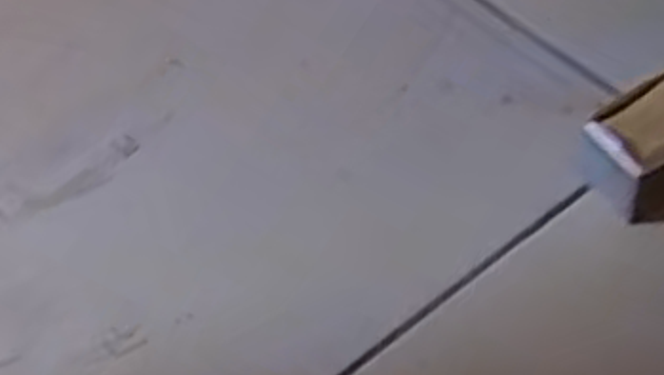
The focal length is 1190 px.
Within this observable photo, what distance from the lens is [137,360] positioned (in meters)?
0.616

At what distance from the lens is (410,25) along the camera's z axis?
769 mm

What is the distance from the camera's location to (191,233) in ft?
2.171

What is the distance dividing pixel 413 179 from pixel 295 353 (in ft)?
0.425

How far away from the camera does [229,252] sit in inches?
25.71

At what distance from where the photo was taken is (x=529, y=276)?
0.632m

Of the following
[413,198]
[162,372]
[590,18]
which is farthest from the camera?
[590,18]

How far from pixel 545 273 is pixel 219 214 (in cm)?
18.3

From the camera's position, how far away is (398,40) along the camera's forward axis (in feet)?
2.497

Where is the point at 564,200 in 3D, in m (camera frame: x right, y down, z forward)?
(0.130, 0.007, 0.663)

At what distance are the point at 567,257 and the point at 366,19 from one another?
0.745 ft

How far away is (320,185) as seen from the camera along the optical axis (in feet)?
2.247

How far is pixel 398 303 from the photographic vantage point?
63.0 cm

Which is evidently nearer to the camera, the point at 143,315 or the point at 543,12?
the point at 143,315

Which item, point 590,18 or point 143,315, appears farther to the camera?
point 590,18

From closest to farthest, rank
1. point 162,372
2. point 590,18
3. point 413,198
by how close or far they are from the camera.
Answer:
point 162,372
point 413,198
point 590,18

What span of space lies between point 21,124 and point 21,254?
104mm

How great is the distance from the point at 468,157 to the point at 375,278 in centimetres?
10.1

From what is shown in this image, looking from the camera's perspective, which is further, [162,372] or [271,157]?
[271,157]

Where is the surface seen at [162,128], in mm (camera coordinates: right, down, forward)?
(-100, -35, 710)

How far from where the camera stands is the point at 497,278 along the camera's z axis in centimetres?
63.0

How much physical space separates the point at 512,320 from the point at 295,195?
0.473 feet

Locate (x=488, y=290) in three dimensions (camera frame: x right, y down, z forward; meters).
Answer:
(0.083, 0.055, 0.629)
